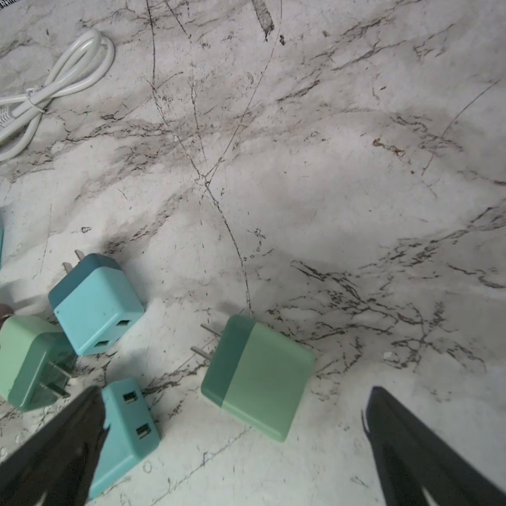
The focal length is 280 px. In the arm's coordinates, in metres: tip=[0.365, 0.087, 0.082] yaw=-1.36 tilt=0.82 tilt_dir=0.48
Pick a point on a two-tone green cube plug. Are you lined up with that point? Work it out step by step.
Two-tone green cube plug: at (258, 378)
Going straight down, the gripper lands at: (259, 385)
Offset right in the picture ≈ 0.000 m
Offset up in the picture ≈ 0.003 m
Picture right, in the arm's axes = (cos(yaw), sin(yaw)) = (cos(-1.36), sin(-1.36)) = (0.209, -0.978)
Picture up, in the arm's axes = (-sin(yaw), cos(yaw)) = (0.978, 0.209)
Move = offset right · picture right + offset up · picture up = 0.000 · (0.209, -0.978) + 0.003 · (0.978, 0.209) = (0.003, 0.001) m
Goal = tip + move = (0.365, 0.087) + (0.003, 0.001) = (0.368, 0.088) m
Distance to move = √(0.003² + 0.001²) = 0.003 m
Lined up (within 0.02 m)? 0.003 < 0.02, so yes
